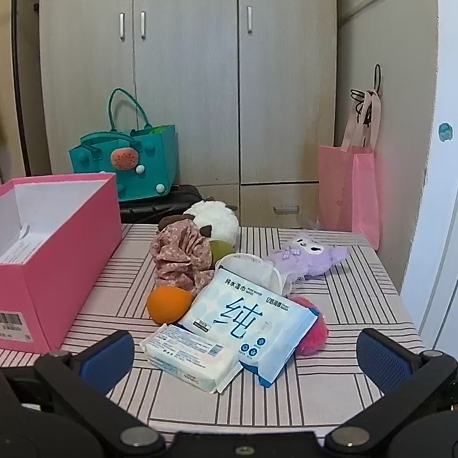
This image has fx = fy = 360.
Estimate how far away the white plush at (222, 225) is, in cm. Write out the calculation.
Actual span ≈ 7.7 cm
Edge pixels: (198, 202), (237, 239)
Span in pixels = √((237 − 198)² + (239 − 202)²) = 54 px
Distance from the camera = focal length × actual span ÷ span in pixels = 360 × 7.7 ÷ 54 = 51.3 cm
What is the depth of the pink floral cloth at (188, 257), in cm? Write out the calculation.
Actual span ≈ 7.2 cm
Edge pixels: (154, 263), (211, 254)
Span in pixels = √((211 − 154)² + (263 − 254)²) = 58 px
Distance from the camera = focal length × actual span ÷ span in pixels = 360 × 7.2 ÷ 58 = 44.7 cm
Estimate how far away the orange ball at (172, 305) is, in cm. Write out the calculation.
Actual span ≈ 4.9 cm
Edge pixels: (146, 305), (191, 305)
Span in pixels = 191 − 146 = 45 px
Distance from the camera = focal length × actual span ÷ span in pixels = 360 × 4.9 ÷ 45 = 39.2 cm
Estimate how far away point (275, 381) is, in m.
0.314
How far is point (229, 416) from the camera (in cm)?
27.6
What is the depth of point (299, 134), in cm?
123.2
